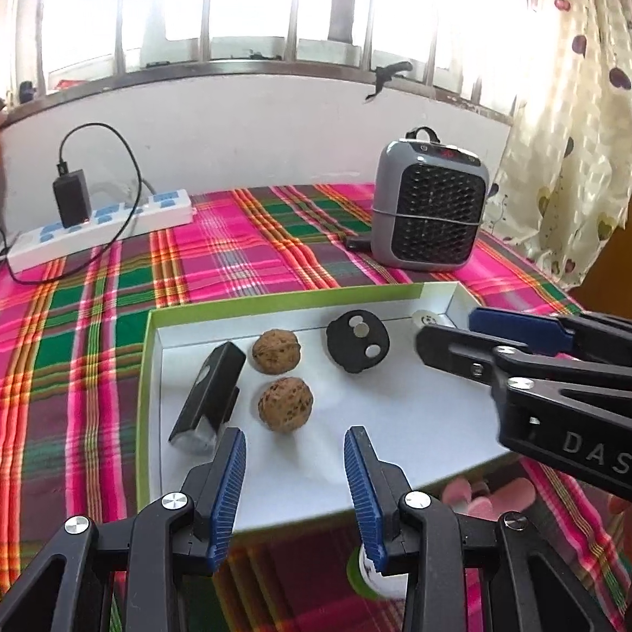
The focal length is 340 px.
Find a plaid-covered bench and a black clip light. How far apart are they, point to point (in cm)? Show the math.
Plaid-covered bench: at (77, 335), depth ≈ 23.1 cm
Black clip light: at (208, 400), depth ≈ 16.5 cm
Difference across the image ≈ 13.7 cm
Depth difference = 23.1 - 16.5 = 6.6 cm
Total distance = sqrt(difference across the image^2 + depth difference^2) = sqrt(13.7^2 + 6.6^2) = 15.2 cm
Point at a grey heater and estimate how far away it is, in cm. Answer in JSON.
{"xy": [430, 205], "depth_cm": 26.7}
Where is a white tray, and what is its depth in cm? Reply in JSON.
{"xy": [403, 417], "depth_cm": 19.7}
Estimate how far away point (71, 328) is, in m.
0.24
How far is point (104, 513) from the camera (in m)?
0.14
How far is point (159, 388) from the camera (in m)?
0.20
